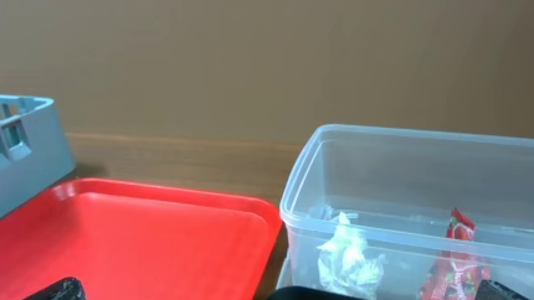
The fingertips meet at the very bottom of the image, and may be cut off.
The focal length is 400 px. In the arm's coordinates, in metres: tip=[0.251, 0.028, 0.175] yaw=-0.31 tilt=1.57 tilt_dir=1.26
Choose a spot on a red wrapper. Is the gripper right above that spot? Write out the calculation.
Red wrapper: at (458, 272)
Going straight down, the gripper lands: below the image
Error right in the image: about 0.113 m
Error up in the image: about 0.130 m
Image right, in the arm's axes = (cos(yaw), sin(yaw)) = (cos(-0.31), sin(-0.31)) = (0.952, -0.305)
Image up, in the arm's axes = (-sin(yaw), cos(yaw)) = (0.305, 0.952)
Move = error right * image right + error up * image up = 0.113 * (0.952, -0.305) + 0.130 * (0.305, 0.952) = (0.147, 0.089) m
Target = tip + move = (0.251, 0.028) + (0.147, 0.089) = (0.398, 0.117) m
Length of the move = sqrt(0.147^2 + 0.089^2) = 0.172 m
Lined up (within 0.02 m)? 0.172 >= 0.02, so no
